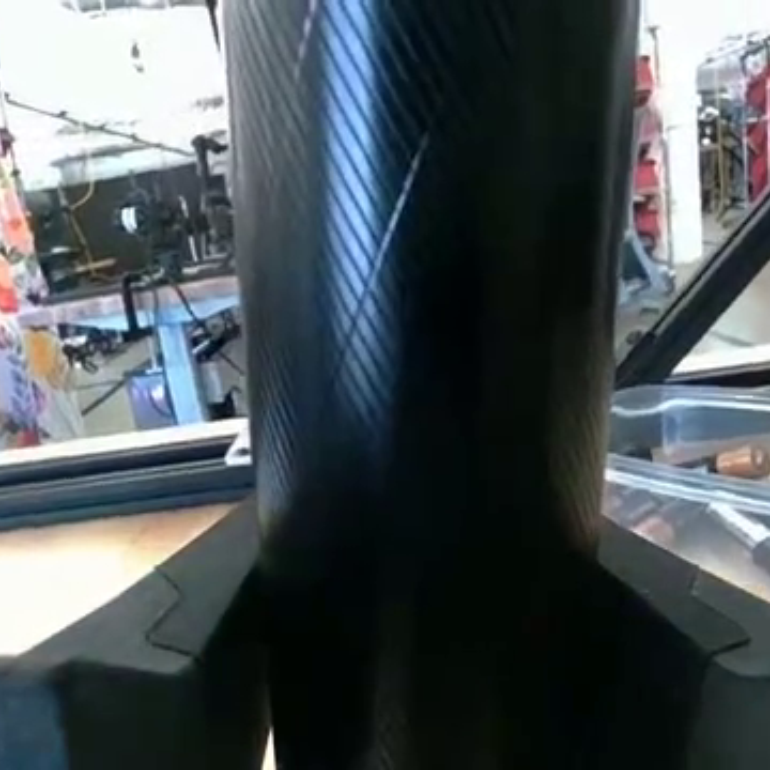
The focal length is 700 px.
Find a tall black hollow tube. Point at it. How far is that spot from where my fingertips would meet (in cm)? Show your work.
Where the fingertips would meet: at (411, 512), depth ≈ 11.0 cm
Tall black hollow tube: at (435, 110), depth ≈ 5.5 cm
Forward = object depth − fingertip depth = 5.5 − 11.0 = -5.5 cm
Right of the fingertips ≈ -0.3 cm
Down from the fingertips ≈ -4.1 cm
Straight-line distance = √(forward² + right² + down²) = √((-5.5)² + (-0.3)² + (-4.1)²) = 6.9 cm
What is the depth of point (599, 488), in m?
0.07
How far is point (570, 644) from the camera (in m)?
0.07
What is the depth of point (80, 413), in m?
3.42
